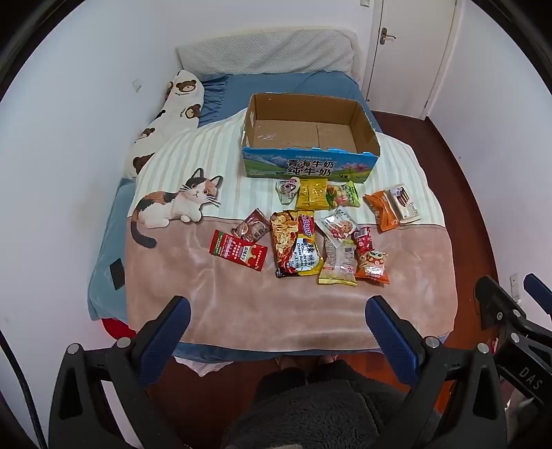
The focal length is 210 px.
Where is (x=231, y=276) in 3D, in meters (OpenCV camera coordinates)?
(-0.103, 0.109, 0.520)

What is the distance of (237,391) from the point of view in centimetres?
98.9

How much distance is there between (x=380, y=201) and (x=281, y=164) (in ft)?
0.984

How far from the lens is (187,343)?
0.453 m

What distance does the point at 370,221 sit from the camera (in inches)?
21.62

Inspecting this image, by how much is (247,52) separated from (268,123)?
1419 mm

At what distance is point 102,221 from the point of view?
2.910 ft

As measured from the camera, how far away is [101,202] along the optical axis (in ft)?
2.825

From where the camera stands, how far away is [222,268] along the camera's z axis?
529mm

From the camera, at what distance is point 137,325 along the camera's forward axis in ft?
1.555

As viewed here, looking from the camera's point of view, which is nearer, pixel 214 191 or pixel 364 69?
pixel 214 191

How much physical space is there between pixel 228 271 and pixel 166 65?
1.867 metres

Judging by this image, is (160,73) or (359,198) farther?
(160,73)

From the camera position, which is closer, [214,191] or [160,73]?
[214,191]

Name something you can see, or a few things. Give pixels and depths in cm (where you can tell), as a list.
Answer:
- green candy bag (343,194): 56.2 cm
- yellow packet (312,194): 55.5 cm
- big noodle bag (296,243): 51.3 cm
- cardboard box (310,165): 53.0 cm
- red sachet (238,250): 53.6 cm
- dark fleecy garment (310,407)

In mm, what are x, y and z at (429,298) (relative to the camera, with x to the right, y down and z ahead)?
(426, 179, 438)

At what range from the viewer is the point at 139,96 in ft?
3.344

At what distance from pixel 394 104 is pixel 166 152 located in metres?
2.434
